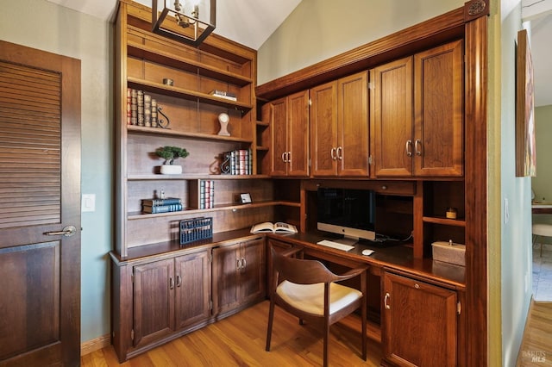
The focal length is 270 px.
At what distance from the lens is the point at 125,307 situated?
78.8 inches

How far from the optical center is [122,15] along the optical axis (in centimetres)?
205

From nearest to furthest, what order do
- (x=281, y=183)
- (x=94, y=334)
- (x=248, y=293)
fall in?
(x=94, y=334) < (x=248, y=293) < (x=281, y=183)

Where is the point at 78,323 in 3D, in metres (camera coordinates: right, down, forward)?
(-1.47, 1.05, 1.99)

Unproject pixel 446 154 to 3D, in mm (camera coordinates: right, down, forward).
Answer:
(1120, -190, 1757)

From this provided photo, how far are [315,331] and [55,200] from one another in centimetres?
231

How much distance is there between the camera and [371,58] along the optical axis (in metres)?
2.07

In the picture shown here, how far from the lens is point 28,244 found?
180 cm

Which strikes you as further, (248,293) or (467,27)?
(248,293)

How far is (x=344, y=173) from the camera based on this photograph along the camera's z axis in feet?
7.77

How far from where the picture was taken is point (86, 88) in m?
2.11

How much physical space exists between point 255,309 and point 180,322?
78cm

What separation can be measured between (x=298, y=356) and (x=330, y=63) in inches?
94.6

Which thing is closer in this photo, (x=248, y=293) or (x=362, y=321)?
(x=362, y=321)

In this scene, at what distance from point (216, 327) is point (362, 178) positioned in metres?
1.88

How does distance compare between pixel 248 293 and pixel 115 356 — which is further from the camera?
pixel 248 293

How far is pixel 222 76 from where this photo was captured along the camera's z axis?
282 cm

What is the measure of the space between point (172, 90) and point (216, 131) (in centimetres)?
66

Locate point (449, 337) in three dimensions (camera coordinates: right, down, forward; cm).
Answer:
(105, 93, 162)

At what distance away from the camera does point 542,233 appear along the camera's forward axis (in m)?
4.46

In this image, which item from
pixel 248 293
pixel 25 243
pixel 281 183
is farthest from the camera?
pixel 281 183

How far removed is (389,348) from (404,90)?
1.87 m

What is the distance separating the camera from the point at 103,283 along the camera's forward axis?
2186 mm
